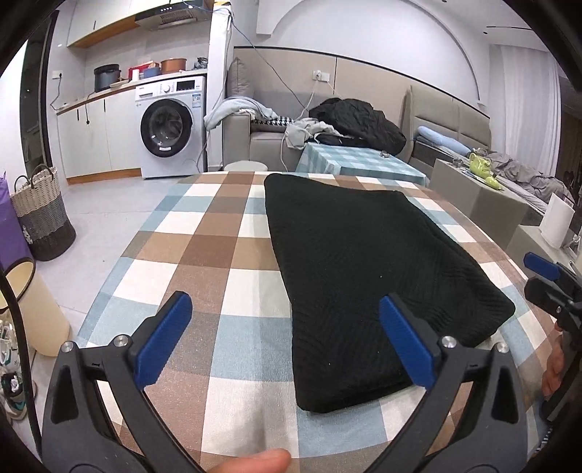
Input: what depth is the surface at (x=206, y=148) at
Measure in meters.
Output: Its depth is about 2.007 m.
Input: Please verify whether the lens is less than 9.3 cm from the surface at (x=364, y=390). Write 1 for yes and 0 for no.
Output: 0
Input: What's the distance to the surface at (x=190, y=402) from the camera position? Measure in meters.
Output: The depth is 0.133 m.
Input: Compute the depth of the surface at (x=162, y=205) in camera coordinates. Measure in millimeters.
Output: Maybe 427 mm.
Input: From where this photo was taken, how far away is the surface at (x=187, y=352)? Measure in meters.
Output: I'd estimate 0.177 m.
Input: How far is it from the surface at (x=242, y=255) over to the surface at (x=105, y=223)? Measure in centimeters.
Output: Best guess: 158.8 cm.
